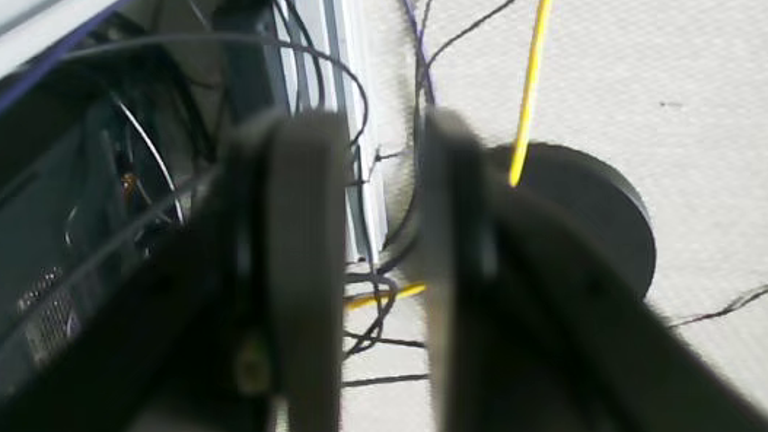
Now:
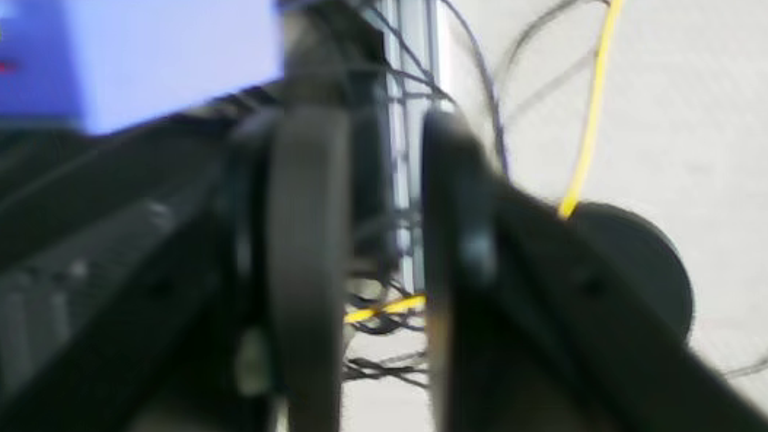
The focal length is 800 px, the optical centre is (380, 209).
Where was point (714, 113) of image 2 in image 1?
[691, 36]
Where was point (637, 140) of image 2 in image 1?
[595, 69]
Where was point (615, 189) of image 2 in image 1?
[566, 126]
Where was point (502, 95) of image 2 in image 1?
[424, 19]
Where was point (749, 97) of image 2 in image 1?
[736, 16]
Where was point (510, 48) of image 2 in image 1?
out of view
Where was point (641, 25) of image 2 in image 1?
out of view
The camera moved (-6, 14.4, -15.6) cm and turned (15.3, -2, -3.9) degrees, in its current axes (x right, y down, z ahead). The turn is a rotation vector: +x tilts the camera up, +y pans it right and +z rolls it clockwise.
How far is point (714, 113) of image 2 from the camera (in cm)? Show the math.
Same point in image 1: (691, 36)
Lens distortion: small
With the camera's turn undone = (691, 36) rotated by (-15.3, 2, 3.9) degrees = (722, 274)
Parallax in y = 274 - 113 = 161 px
Pixels from centre = 274 - 209 = 65 px
Depth = (focal length * move down - pixels from centre * move ahead) / parallax = (800 * 14.4 - 65 * (-15.6)) / 161 = (11520 - (-1014)) / 161 = 12534 / 161 = 77.9 cm
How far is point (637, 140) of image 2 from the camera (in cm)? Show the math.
Same point in image 1: (595, 69)
Lens distortion: small
With the camera's turn undone = (595, 69) rotated by (-15.3, 2, 3.9) degrees = (625, 300)
Parallax in y = 300 - 140 = 160 px
Pixels from centre = 300 - 209 = 91 px
Depth = (focal length * move down - pixels from centre * move ahead) / parallax = (800 * 14.4 - 91 * (-15.6)) / 160 = (11520 - (-1419.6)) / 160 = 12939.6 / 160 = 80.9 cm
